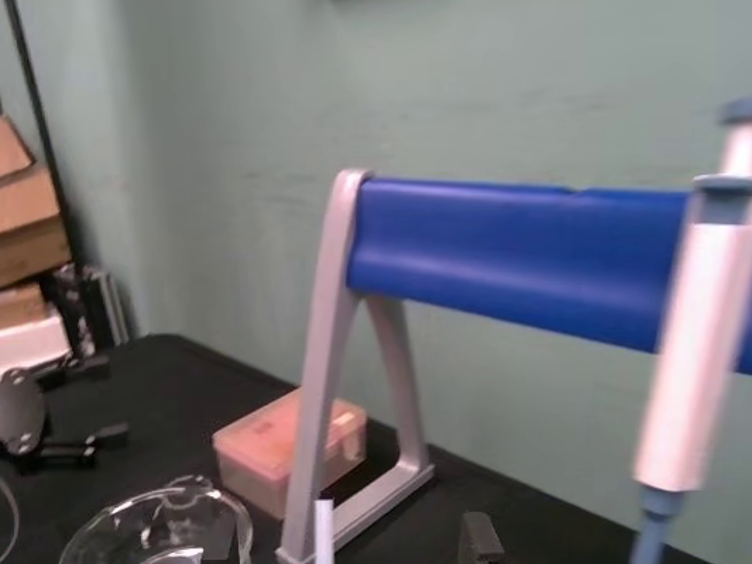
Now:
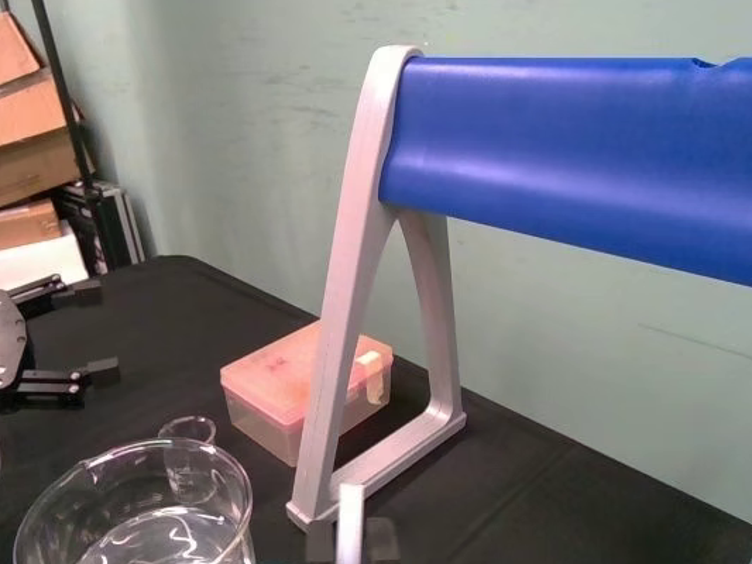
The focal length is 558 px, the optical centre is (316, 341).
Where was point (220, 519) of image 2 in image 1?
hidden
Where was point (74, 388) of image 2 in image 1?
[89, 451]
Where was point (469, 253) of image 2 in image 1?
[432, 324]
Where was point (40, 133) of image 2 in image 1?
[29, 222]
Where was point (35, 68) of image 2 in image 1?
[27, 164]
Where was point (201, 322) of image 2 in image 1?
[190, 394]
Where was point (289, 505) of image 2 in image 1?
[279, 551]
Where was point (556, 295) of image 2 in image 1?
[512, 359]
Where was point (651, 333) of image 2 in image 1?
[595, 390]
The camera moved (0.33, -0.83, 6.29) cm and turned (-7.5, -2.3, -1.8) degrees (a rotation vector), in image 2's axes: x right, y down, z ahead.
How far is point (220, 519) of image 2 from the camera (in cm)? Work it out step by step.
Same point in image 1: hidden, so can't triangulate
Depth by eye ≈ 27.3 cm
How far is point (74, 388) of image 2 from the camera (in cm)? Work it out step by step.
Same point in image 1: (89, 451)
Lens distortion: small
Corrected for the turn = (89, 451) rotated by (7.5, 2.3, 1.8) degrees = (116, 369)
Shift in x = 116 − 74 = 42 px
Pixels from centre = 116 − 316 = -200 px
Depth = (focal length × move right − pixels from centre × move ahead) ÷ shift = (558 × 0.33 − (-200) × 6.29) ÷ 42 = (184.14 − (-1258)) ÷ 42 = 1442.14 ÷ 42 = 34.3 cm
